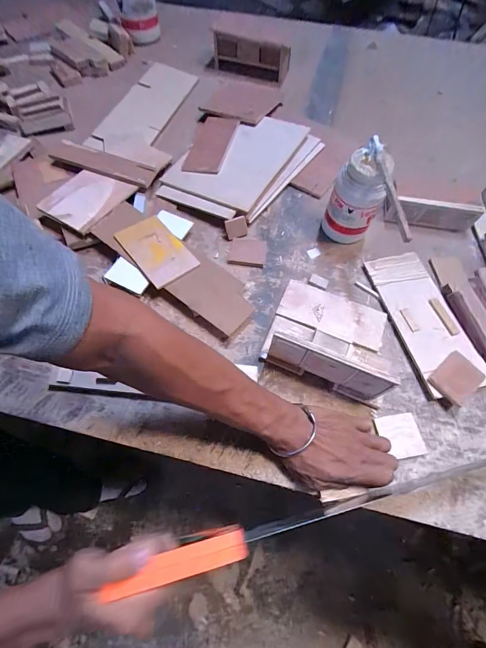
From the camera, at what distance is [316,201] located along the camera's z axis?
1.944 feet

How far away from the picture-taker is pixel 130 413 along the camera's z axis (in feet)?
1.322

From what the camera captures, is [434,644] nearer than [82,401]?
No

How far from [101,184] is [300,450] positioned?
549 millimetres

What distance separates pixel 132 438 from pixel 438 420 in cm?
40.6

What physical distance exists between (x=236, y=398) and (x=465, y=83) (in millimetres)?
1046

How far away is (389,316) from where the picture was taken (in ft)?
1.562

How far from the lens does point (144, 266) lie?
0.475m

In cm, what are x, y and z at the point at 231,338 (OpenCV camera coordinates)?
(-1.7, 2.1, 45.1)

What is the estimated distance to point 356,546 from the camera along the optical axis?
96.8cm

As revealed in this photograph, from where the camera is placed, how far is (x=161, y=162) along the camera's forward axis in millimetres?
575

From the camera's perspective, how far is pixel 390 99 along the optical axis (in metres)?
0.668

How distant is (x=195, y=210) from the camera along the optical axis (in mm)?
552

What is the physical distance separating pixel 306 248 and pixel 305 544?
0.964 m

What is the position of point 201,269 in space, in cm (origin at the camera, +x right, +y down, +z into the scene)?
(-6.5, -8.6, 48.3)

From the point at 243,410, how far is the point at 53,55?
1038 mm

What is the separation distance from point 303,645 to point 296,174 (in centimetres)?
121.8

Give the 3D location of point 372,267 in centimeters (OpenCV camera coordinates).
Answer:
(21.4, -9.3, 51.1)

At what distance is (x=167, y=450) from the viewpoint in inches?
15.17

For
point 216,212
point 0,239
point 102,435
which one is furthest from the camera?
point 216,212

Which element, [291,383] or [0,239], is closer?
[0,239]

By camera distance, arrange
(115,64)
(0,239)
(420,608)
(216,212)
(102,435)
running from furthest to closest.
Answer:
(420,608) > (115,64) > (216,212) > (102,435) > (0,239)

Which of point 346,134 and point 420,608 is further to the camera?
point 420,608
